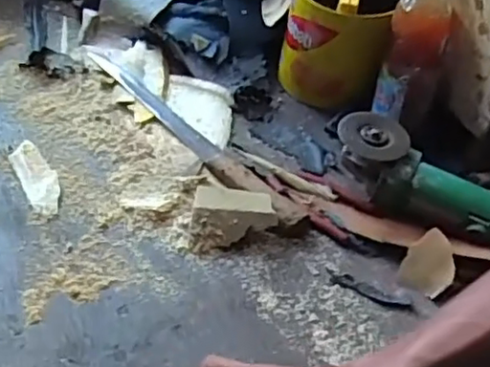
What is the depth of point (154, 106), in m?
0.89
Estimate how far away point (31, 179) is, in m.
0.78
